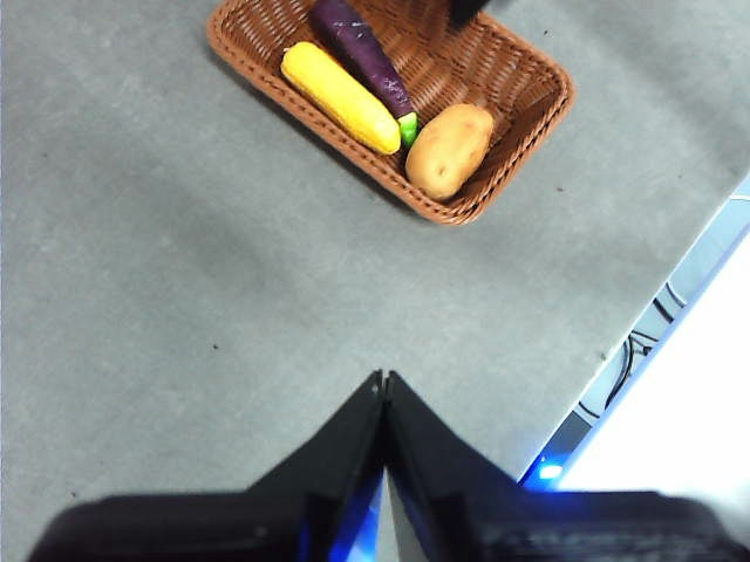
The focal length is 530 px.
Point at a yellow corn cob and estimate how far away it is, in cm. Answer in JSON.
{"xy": [341, 96], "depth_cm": 46.0}
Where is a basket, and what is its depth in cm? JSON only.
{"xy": [516, 76], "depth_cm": 49.8}
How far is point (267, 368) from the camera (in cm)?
43.9
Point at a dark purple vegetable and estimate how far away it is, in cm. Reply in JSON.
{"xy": [358, 48], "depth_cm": 47.7}
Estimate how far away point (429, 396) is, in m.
0.44
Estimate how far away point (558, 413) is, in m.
0.45
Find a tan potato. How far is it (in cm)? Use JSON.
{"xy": [448, 151], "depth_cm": 45.8}
